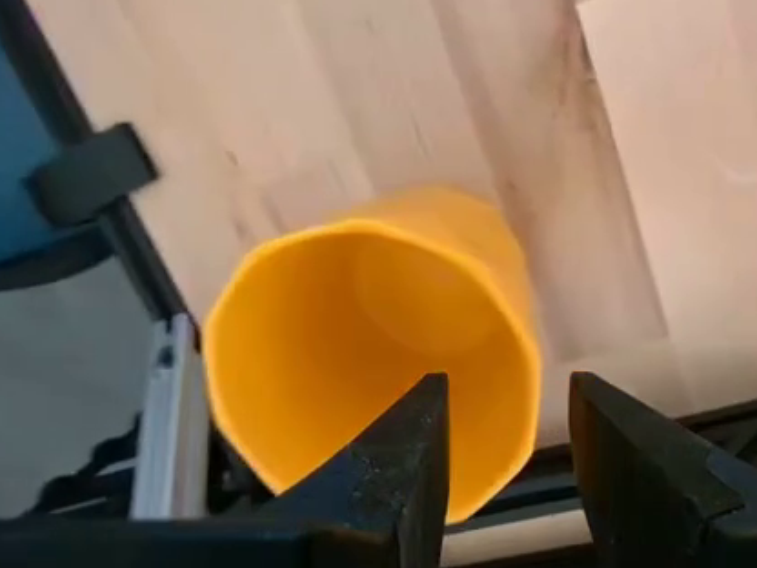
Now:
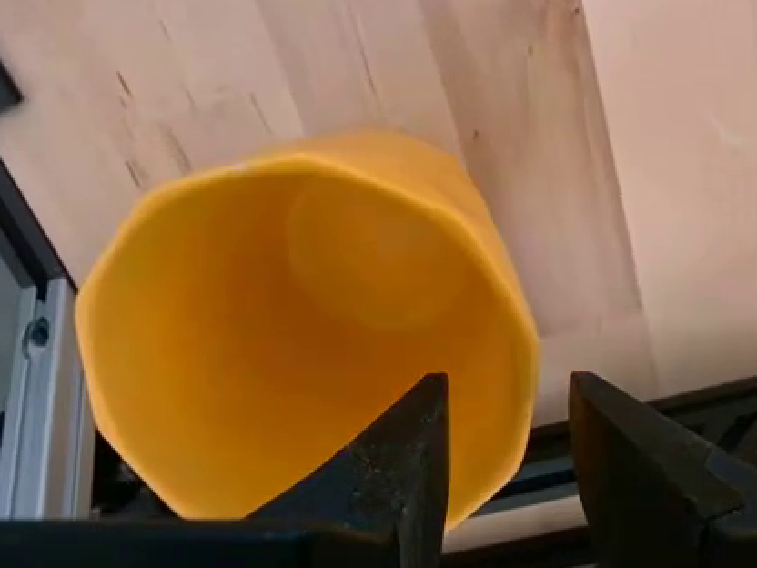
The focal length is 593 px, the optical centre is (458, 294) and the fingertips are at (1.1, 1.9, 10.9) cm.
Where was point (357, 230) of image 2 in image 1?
[408, 275]
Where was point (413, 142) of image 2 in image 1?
[457, 196]
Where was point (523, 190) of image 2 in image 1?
[552, 232]
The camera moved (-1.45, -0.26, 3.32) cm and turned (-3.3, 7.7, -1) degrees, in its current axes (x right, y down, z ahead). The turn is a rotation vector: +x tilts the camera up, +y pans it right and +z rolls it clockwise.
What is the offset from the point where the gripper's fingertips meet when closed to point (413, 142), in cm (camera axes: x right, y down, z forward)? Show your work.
In image 1: (457, 196)
Lens distortion: small
Without the rotation = (457, 196) rotated by (3.3, -7.7, 1) degrees = (378, 159)
Shift in x = 378 − 413 = -35 px
Pixels from centre = 378 − 458 = -80 px
Depth = (focal length × move right − pixels from centre × move ahead) / shift = (593 × (-1.45) − (-80) × 3.32) / (-35) = (-859.85 − (-265.6)) / (-35) = -594.25 / (-35) = 17.0 cm
Right of the camera = (x − centre x) × depth / focal length = (413 − 458) × 17.0 / 593 = -1.3 cm
Down from the camera = (y − centre y) × depth / focal length = (142 − 294) × 17.0 / 593 = -4.4 cm
From the fingertips = (right, down, depth) − fingertips = (-1.3, -4.4, 17.0) − (1.1, 1.9, 10.9) = (-2.4, -6.3, 6.1) cm
Is that point where the fingertips would close? no
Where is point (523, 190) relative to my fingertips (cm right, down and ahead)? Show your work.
In image 1: (552, 232)
Lens distortion: small
Without the rotation = (552, 232) rotated by (3.3, -7.7, 1) degrees = (473, 199)
Shift in x = 473 − 523 = -50 px
Pixels from centre = 473 − 458 = 15 px
Depth = (focal length × move right − pixels from centre × move ahead) / shift = (593 × (-1.45) − 15 × 3.32) / (-50) = (-859.85 − 49.8) / (-50) = -909.65 / (-50) = 18.2 cm
Right of the camera = (x − centre x) × depth / focal length = (523 − 458) × 18.2 / 593 = 2.0 cm
Down from the camera = (y − centre y) × depth / focal length = (190 − 294) × 18.2 / 593 = -3.2 cm
From the fingertips = (right, down, depth) − fingertips = (2.0, -3.2, 18.2) − (1.1, 1.9, 10.9) = (0.9, -5.1, 7.3) cm
Is that point where the fingertips would close? no
